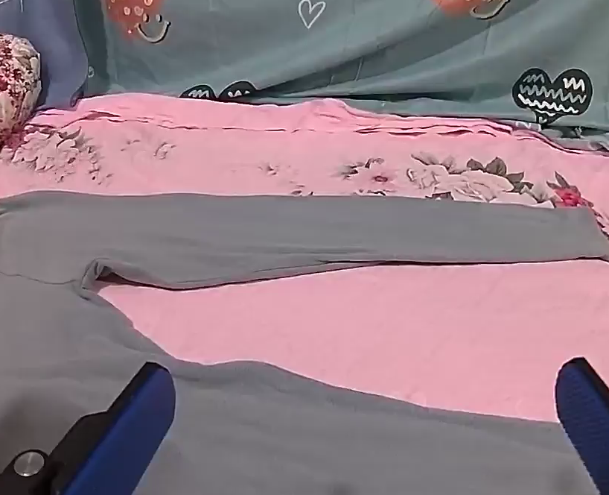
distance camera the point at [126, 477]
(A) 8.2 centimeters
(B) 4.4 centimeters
A
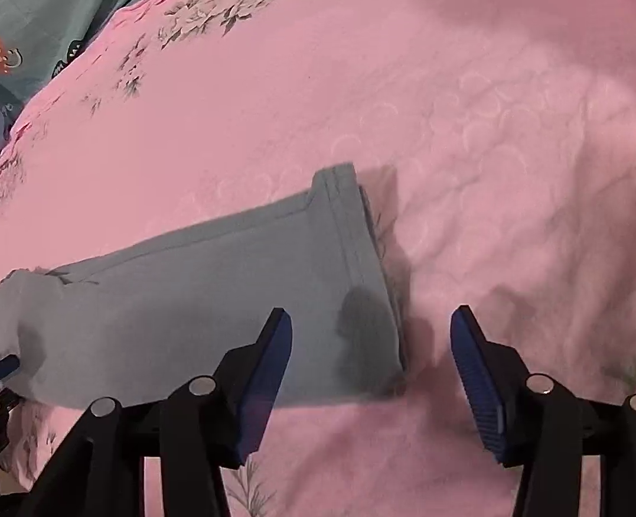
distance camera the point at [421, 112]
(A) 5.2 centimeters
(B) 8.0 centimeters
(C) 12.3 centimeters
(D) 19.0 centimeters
D
